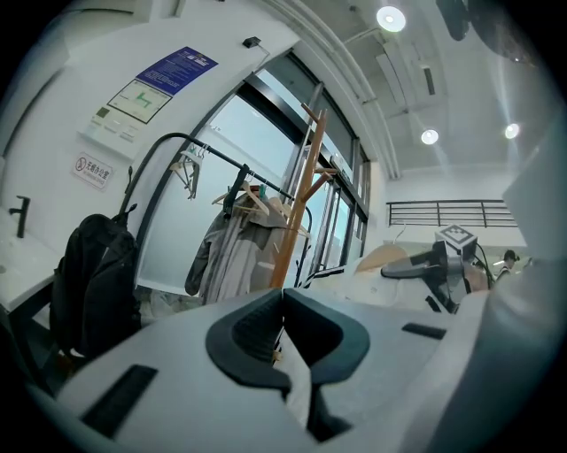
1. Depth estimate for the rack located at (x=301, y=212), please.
1.1 feet.
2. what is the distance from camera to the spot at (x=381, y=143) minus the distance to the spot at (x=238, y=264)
7.5 feet.
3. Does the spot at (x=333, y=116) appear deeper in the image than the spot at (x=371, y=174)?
No.
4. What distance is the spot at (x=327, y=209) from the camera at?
5.9 feet.
